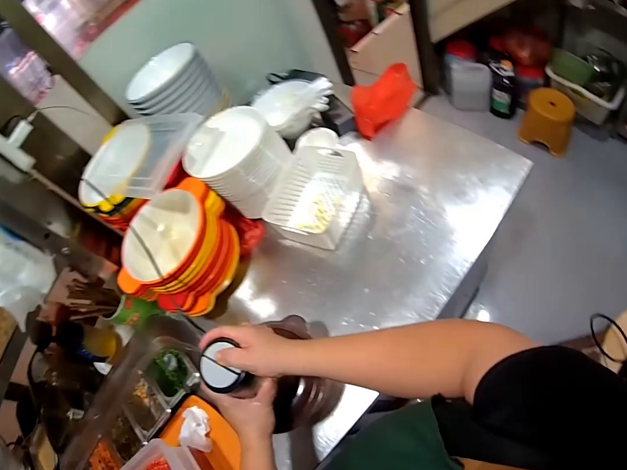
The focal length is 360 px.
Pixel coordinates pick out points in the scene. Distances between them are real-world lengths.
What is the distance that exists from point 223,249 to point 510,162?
0.635 metres

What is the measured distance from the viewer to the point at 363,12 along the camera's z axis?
2.075 meters

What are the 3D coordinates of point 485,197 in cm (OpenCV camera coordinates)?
(34.9, -8.5, 67.2)

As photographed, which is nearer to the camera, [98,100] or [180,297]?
[180,297]

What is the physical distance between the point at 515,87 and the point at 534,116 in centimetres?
18.5

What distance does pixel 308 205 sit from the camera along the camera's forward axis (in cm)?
78.5

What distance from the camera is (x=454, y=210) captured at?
0.679 m

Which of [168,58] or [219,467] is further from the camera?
[168,58]

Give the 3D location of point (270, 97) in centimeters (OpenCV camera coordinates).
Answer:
(-11.7, -36.4, 89.3)

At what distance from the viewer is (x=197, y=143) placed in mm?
722

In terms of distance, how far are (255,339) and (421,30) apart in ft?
5.630

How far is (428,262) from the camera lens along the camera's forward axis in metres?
0.652

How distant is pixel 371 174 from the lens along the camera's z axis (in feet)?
2.635

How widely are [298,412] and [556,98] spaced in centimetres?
173.4

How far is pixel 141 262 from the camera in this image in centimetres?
62.6

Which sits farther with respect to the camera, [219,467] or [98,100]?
[98,100]

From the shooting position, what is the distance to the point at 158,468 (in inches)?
21.03

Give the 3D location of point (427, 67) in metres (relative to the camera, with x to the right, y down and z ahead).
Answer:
(0.589, -0.918, 1.710)

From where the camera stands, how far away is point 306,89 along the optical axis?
84.9 centimetres

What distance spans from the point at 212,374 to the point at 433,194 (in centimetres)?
54.8

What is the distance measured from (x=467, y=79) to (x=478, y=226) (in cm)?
128.6
